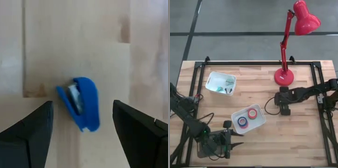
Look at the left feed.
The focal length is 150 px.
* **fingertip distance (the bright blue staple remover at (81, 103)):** 0.2 inches.
